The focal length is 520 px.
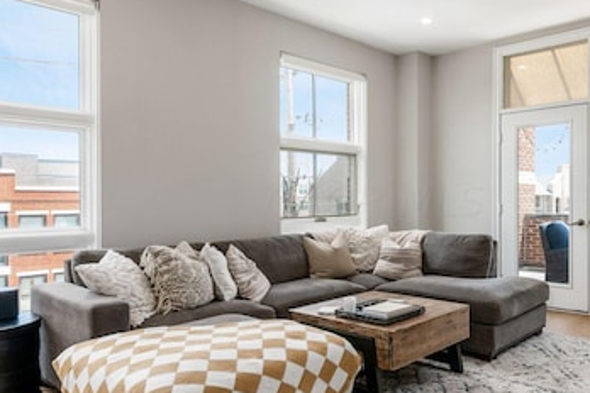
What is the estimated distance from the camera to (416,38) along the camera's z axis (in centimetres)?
526

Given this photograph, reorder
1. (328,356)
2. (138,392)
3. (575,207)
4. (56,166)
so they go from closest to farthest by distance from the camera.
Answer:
1. (138,392)
2. (328,356)
3. (56,166)
4. (575,207)

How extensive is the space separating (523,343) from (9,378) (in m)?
3.14

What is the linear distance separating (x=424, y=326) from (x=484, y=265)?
5.26ft

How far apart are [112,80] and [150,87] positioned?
0.84 feet

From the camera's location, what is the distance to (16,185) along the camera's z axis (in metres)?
3.57

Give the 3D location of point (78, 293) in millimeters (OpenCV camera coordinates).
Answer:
(-1125, 522, 2990)

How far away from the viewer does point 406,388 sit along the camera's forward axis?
2.82m

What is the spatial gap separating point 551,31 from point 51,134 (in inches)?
171

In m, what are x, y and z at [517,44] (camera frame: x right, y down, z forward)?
(2.27, -1.54, 5.01)

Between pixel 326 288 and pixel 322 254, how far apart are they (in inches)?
21.1

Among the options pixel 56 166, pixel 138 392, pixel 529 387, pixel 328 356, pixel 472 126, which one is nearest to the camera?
pixel 138 392

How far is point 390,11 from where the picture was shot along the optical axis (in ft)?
14.9

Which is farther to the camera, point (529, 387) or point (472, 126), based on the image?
point (472, 126)

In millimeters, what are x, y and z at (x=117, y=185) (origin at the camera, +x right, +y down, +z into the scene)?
(-1171, -73, 3775)

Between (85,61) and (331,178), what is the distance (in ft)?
8.05

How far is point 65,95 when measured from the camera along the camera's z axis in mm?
3737

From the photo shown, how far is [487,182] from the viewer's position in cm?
527

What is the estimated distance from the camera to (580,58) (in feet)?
15.0

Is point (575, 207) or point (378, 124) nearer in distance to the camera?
point (575, 207)

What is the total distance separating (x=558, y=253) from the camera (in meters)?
4.68

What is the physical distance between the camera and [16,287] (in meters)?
3.54
